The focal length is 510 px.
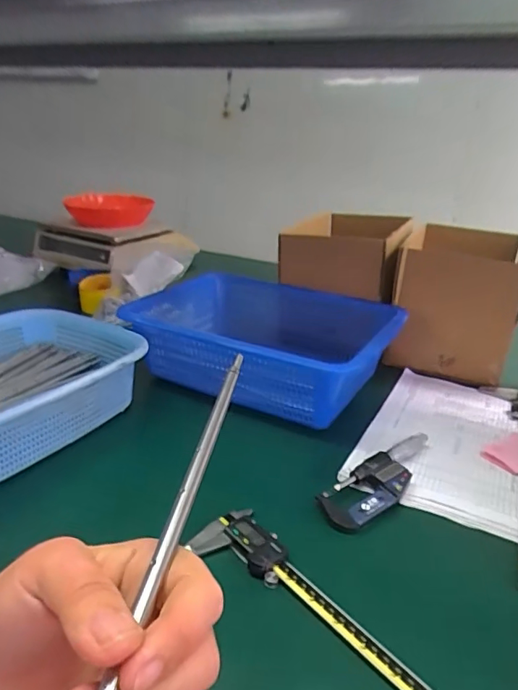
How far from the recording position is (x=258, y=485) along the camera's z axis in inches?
24.33

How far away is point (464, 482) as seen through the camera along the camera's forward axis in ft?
1.784

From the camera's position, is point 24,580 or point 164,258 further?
point 164,258

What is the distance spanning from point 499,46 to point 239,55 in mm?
311

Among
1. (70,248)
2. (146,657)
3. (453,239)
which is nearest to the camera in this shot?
(146,657)

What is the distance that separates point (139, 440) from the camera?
69.7cm

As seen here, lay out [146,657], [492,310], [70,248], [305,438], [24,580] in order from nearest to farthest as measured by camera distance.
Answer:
[146,657] → [24,580] → [305,438] → [492,310] → [70,248]

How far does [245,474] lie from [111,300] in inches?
15.98

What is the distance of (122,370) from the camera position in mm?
578

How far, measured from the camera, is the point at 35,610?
0.180 m

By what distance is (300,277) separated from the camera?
2.806ft

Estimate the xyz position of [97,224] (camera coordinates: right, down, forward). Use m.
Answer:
(-0.337, -0.251, 1.055)

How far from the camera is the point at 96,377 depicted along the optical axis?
550 millimetres

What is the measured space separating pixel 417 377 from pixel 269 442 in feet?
0.895

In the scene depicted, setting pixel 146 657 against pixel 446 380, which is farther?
pixel 446 380

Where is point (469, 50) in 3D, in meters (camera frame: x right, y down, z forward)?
(0.200, -0.281, 0.482)

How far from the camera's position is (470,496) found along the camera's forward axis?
0.526m

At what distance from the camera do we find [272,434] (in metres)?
0.631

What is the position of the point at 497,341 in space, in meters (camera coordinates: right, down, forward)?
(0.342, -0.006, 0.726)

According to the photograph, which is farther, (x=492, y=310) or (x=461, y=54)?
(x=492, y=310)

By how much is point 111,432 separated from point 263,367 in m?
0.269

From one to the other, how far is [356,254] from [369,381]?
197 mm

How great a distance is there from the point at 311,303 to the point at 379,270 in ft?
0.398
